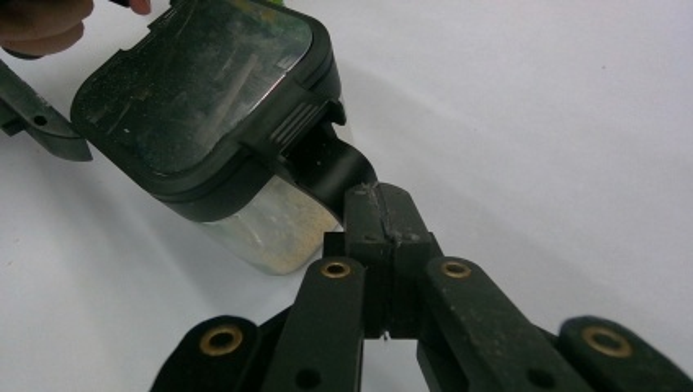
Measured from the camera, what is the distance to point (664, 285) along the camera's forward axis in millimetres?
132

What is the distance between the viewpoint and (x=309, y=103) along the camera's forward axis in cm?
9.4

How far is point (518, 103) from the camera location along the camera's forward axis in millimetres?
185

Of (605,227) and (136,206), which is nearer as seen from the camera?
(605,227)

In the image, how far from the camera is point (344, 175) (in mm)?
87

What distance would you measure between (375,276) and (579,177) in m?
0.132

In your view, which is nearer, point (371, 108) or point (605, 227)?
point (605, 227)

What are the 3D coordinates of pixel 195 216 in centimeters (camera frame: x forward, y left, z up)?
(10.3, 4.4, -0.6)

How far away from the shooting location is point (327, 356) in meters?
0.049

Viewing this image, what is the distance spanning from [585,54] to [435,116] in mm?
89

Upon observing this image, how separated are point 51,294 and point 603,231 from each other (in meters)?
0.273

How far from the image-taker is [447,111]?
0.192 m

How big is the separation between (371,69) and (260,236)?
13.9cm

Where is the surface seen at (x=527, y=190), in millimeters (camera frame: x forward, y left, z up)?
(161, -83, 2)

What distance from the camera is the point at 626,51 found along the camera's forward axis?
7.34 inches

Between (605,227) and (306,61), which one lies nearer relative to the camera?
(306,61)

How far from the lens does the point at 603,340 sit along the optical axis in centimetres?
5.4

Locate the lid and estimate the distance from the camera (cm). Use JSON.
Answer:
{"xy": [196, 90], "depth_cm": 10.4}
